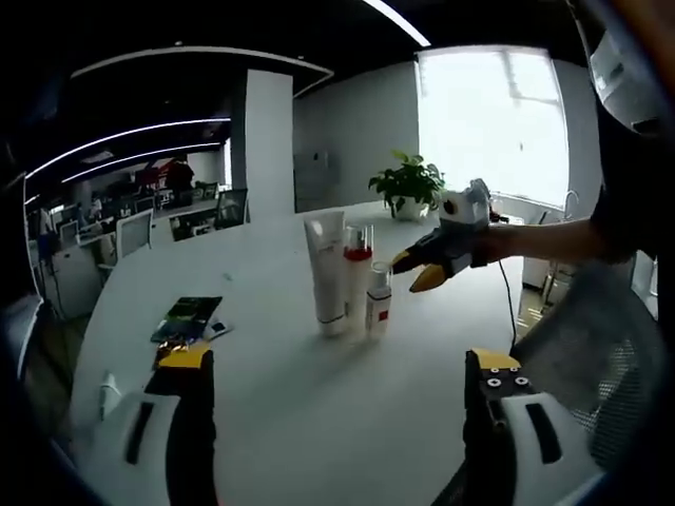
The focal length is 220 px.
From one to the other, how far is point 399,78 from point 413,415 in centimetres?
320.8

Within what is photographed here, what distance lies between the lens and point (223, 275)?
525 millimetres

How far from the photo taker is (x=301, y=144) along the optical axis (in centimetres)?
370.0

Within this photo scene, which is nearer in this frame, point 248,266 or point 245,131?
point 248,266

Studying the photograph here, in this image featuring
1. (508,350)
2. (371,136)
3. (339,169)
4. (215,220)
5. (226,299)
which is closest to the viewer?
(508,350)

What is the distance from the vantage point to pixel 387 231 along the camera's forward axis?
900 millimetres

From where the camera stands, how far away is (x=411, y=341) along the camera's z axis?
309 millimetres

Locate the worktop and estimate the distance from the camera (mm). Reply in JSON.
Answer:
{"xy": [316, 400], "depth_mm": 217}

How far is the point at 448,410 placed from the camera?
185mm

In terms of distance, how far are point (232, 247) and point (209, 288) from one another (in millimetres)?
311

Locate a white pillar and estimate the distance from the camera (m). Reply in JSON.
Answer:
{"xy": [269, 142], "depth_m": 2.632}

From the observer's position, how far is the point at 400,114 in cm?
234.1

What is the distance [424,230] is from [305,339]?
76.2 cm

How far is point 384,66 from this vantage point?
2206 millimetres

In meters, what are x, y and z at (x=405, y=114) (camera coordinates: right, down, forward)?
(0.795, -1.723, 2.297)

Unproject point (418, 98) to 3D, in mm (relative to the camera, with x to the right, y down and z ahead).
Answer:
(932, -1878, 2111)

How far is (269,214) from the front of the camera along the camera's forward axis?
2939 millimetres

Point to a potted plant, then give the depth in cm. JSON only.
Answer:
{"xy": [408, 187], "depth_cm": 99.6}

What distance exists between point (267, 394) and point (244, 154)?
2.937 m
